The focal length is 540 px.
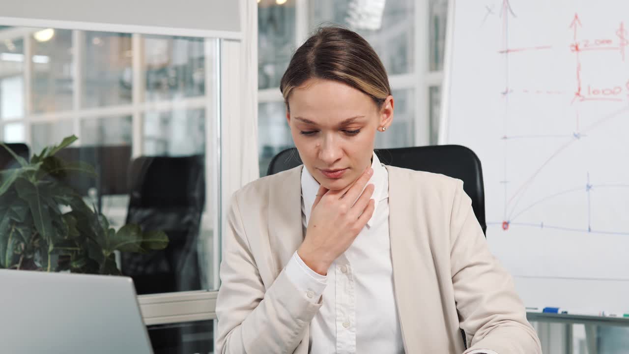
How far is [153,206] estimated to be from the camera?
203cm

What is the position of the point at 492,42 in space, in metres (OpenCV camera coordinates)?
(0.59, -0.45, 1.78)

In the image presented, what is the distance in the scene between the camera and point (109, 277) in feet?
1.86

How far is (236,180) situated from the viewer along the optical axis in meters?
2.02

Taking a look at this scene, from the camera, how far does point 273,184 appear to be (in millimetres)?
1216

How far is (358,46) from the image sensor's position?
3.49 feet

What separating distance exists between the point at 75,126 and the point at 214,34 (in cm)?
60

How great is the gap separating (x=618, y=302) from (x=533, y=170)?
448 millimetres

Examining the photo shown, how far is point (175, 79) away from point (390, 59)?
0.92m

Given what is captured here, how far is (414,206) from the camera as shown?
115cm

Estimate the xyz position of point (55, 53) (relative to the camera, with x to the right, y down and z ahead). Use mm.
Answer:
(-922, -438, 1904)

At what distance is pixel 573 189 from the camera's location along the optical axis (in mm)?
1626

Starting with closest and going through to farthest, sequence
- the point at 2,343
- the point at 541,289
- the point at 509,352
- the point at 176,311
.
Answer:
the point at 2,343, the point at 509,352, the point at 541,289, the point at 176,311

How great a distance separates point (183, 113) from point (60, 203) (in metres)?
0.55

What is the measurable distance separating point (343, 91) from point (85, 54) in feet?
4.31

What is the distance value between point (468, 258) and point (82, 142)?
1448mm

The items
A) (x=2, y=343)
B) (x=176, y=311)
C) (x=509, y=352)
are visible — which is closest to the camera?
(x=2, y=343)

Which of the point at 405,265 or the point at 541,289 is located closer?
the point at 405,265

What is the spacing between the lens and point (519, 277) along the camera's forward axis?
65.6 inches

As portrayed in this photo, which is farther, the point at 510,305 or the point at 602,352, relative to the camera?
the point at 602,352

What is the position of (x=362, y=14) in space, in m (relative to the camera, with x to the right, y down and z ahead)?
(0.21, -0.72, 2.37)

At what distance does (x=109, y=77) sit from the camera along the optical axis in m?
1.99

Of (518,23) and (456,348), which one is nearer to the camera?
(456,348)
